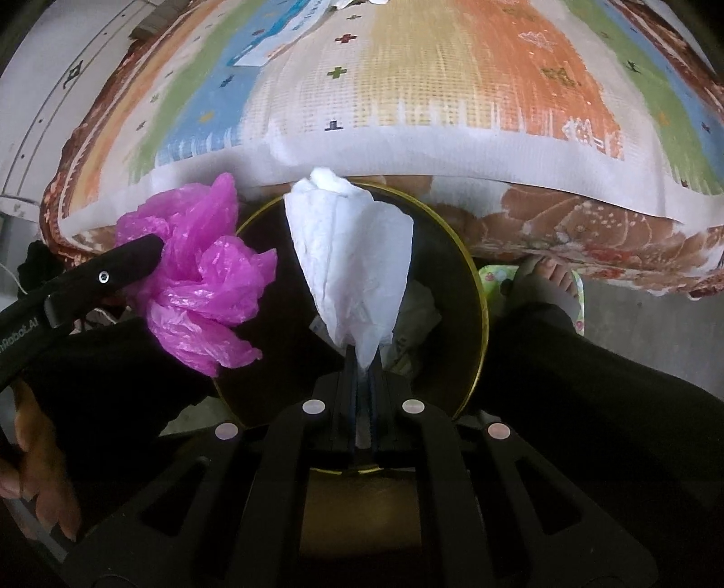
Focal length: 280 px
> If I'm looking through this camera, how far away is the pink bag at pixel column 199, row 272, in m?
about 0.108 meters
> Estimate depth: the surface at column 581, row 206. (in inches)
about 6.6 inches
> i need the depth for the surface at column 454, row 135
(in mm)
about 165 millimeters
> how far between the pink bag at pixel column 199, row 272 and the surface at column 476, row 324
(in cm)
about 18.5 centimeters
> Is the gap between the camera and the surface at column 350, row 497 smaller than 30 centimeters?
yes
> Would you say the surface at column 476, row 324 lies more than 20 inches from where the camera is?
no
